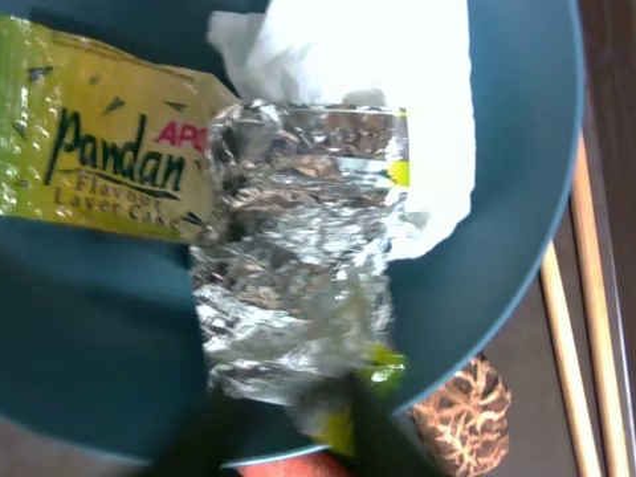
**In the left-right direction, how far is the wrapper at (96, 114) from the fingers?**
56 mm left

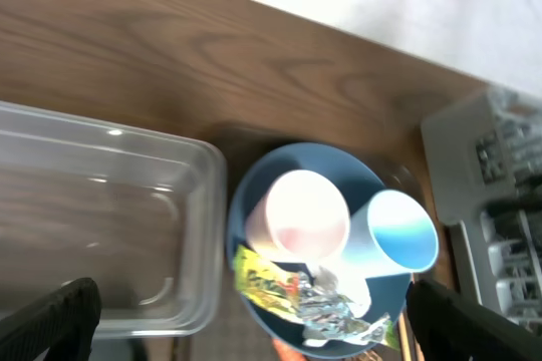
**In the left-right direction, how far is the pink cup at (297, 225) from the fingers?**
34 mm right

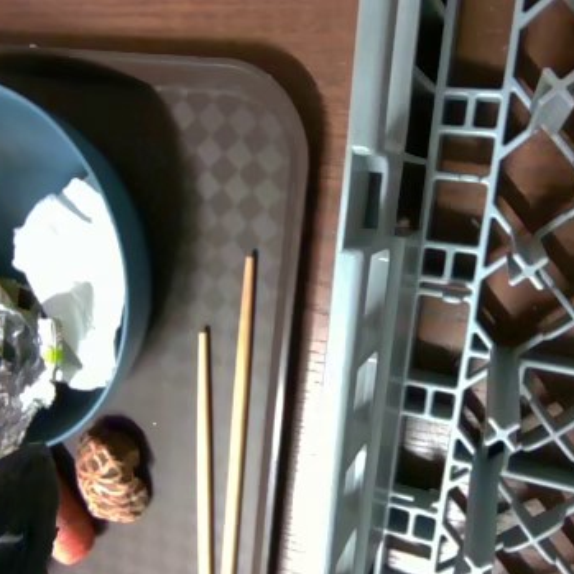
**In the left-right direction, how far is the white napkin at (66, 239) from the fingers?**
147 mm left

